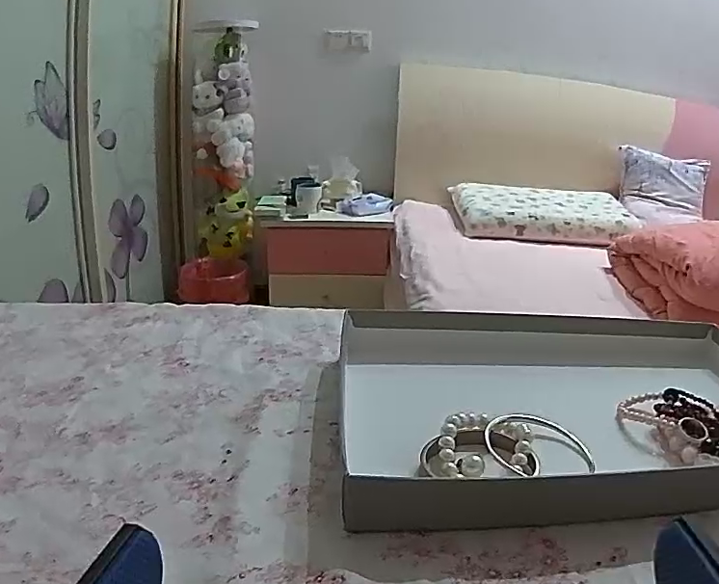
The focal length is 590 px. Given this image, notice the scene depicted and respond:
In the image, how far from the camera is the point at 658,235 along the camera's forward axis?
1.443 meters

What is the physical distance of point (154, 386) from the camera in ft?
1.343

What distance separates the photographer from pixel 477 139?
2.287 metres

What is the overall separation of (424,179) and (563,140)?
1.955 ft

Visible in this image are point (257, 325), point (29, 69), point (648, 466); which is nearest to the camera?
point (648, 466)

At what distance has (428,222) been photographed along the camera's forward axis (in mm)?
2097

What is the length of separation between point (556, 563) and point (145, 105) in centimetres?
208.5

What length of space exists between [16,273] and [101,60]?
71.4 centimetres

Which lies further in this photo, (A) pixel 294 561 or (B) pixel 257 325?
(B) pixel 257 325

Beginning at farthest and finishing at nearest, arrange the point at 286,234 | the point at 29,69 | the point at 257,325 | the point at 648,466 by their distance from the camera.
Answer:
the point at 286,234 > the point at 29,69 > the point at 257,325 > the point at 648,466

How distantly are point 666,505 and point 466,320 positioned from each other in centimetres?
22.4

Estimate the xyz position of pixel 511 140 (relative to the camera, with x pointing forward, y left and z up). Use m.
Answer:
(2.285, -0.596, 0.619)

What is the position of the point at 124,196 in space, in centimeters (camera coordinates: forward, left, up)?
(183.5, 77.0, 32.6)

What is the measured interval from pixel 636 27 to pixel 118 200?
215.4cm

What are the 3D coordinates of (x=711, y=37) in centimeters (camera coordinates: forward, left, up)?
(217.8, -154.9, 121.0)

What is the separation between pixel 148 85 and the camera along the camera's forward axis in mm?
1976

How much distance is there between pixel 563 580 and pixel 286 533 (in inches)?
5.35

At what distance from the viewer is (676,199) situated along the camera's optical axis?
220.7cm

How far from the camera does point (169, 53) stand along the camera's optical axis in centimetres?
214.0

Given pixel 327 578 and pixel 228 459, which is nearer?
pixel 327 578

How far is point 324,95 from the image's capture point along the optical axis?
230.5 cm

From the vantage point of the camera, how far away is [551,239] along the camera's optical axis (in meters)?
1.951

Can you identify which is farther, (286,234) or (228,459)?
(286,234)
